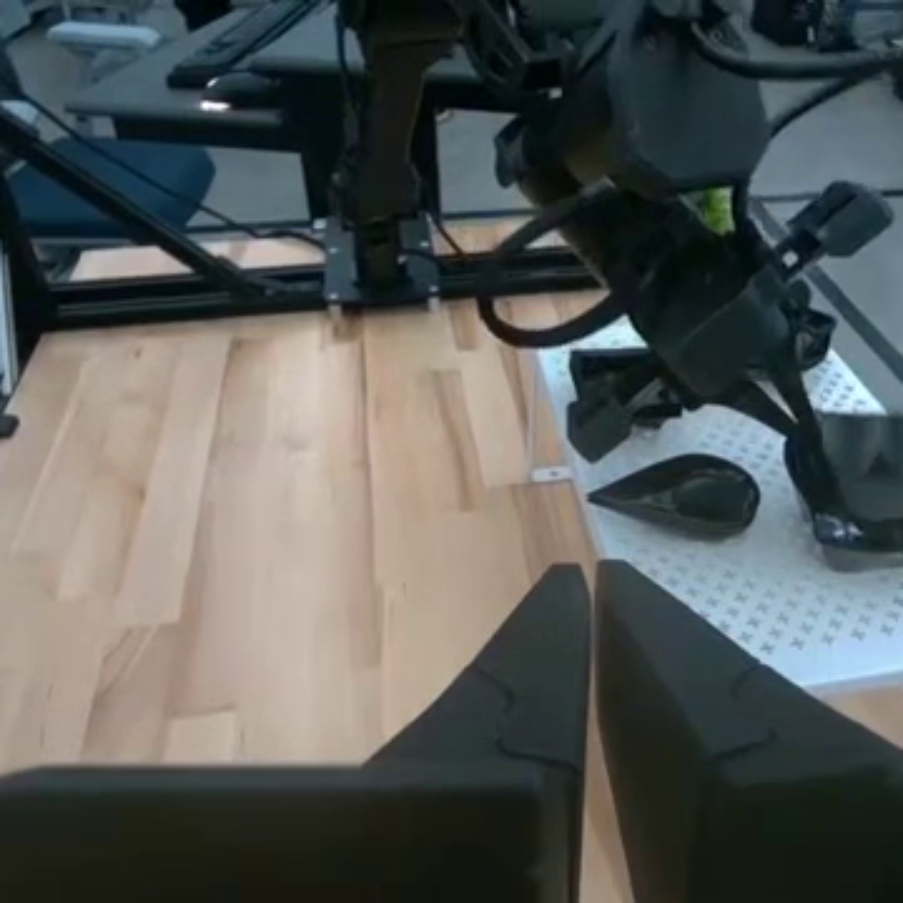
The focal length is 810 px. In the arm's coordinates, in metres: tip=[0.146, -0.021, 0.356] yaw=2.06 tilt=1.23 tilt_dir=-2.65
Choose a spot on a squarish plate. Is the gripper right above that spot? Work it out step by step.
Squarish plate: pixel (899, 485)
Spot straight below the gripper: below the image
Offset right in the image ≈ 0.191 m
Offset up in the image ≈ 0.242 m
Image right, in the arm's axes = (cos(yaw), sin(yaw)) = (cos(2.06), sin(2.06)) = (-0.470, 0.883)
Image up, in the arm's axes = (-sin(yaw), cos(yaw)) = (-0.883, -0.470)
Move = offset right × image right + offset up × image up = 0.191 × (-0.470, 0.883) + 0.242 × (-0.883, -0.470) = (-0.303, 0.055) m
Target = tip + move = (0.146, -0.021) + (-0.303, 0.055) = (-0.157, 0.034) m
Distance to move = √((-0.303)² + 0.055²) = 0.308 m
Lined up (within 0.02 m)? 0.308 ≥ 0.02, so no
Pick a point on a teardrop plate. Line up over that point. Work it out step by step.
Teardrop plate: pixel (686, 492)
Spot straight below the gripper: below the image
Offset right in the image ≈ 0.085 m
Offset up in the image ≈ 0.257 m
Image right, in the arm's axes = (cos(yaw), sin(yaw)) = (cos(2.06), sin(2.06)) = (-0.470, 0.883)
Image up, in the arm's axes = (-sin(yaw), cos(yaw)) = (-0.883, -0.470)
Move = offset right × image right + offset up × image up = 0.085 × (-0.470, 0.883) + 0.257 × (-0.883, -0.470) = (-0.267, -0.046) m
Target = tip + move = (0.146, -0.021) + (-0.267, -0.046) = (-0.121, -0.067) m
Distance to move = √((-0.267)² + (-0.046)²) = 0.271 m
Lined up to begin with (within 0.02 m)? 0.271 ≥ 0.02, so no
